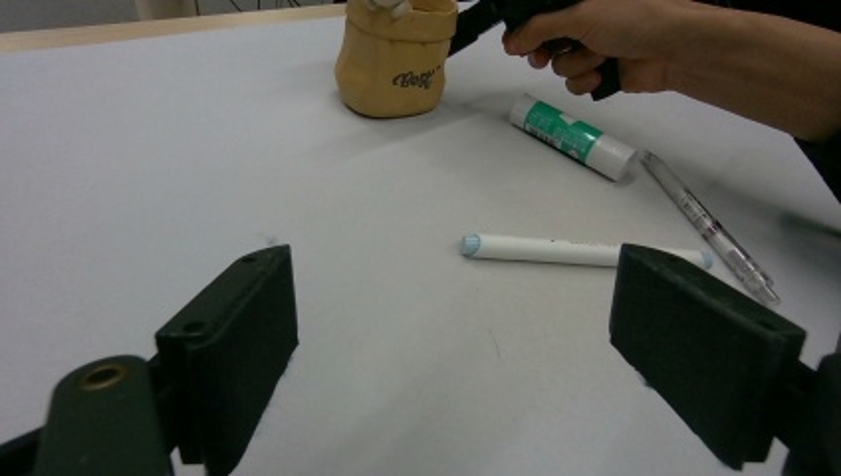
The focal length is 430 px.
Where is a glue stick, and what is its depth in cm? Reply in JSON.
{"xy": [586, 143], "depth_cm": 30.5}
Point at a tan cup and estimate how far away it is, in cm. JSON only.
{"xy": [393, 54], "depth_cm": 29.0}
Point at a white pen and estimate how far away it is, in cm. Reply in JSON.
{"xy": [758, 282], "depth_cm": 24.1}
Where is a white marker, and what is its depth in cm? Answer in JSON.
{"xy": [488, 246], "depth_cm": 22.2}
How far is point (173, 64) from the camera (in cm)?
33.5
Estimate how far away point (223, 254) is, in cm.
20.3
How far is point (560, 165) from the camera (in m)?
0.32
